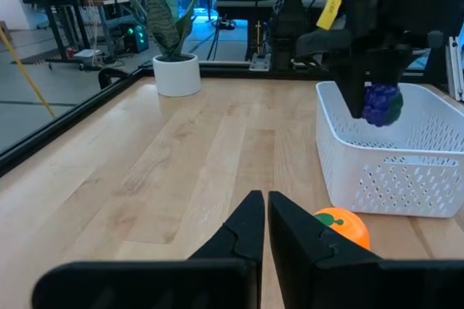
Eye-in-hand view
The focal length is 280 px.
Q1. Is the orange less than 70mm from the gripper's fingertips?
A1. no

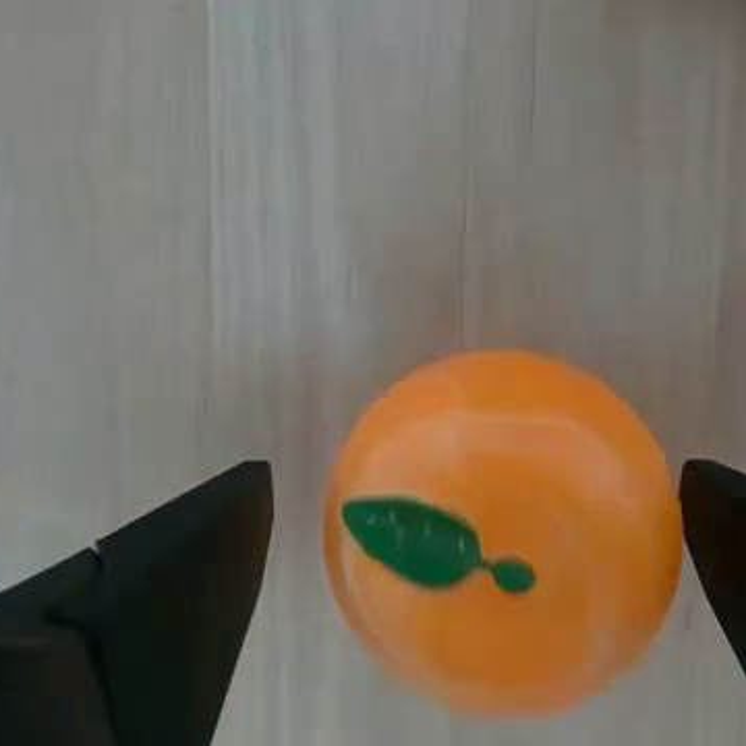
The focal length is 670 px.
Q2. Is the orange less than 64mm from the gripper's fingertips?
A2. yes

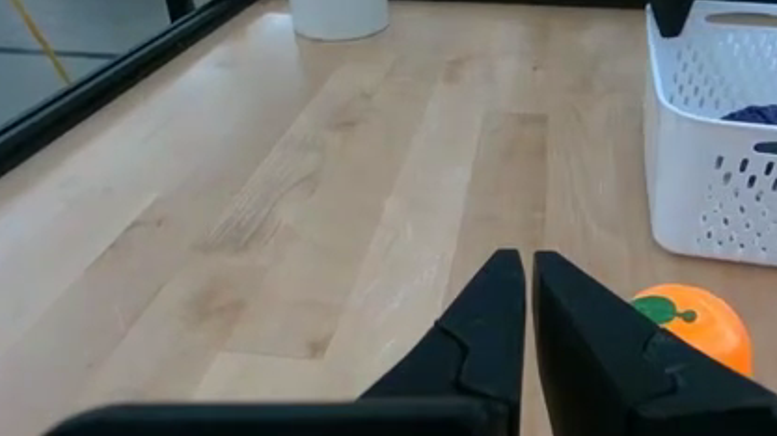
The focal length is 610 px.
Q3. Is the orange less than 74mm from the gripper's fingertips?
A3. no

